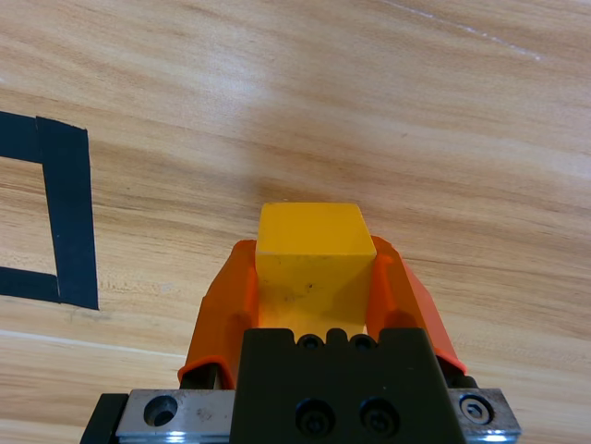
Question: Which one is more distant from the lens: point (208, 375) or point (303, 210)?
Answer: point (303, 210)

Question: From the camera, how far is point (222, 186)?
Answer: 6 inches

Question: Is point (293, 409) or is point (589, 238) the farther one from the camera?
Answer: point (589, 238)

Question: Which has the larger depth value, point (516, 400) or point (162, 153)?
Answer: point (516, 400)

